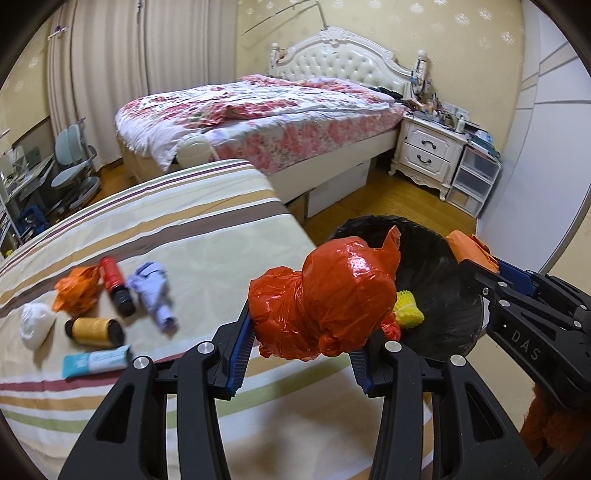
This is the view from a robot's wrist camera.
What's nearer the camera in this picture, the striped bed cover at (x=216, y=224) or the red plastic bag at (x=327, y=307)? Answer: The red plastic bag.
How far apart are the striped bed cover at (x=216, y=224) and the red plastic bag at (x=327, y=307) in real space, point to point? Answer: 20.3 centimetres.
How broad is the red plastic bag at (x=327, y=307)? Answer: 4.0 centimetres.
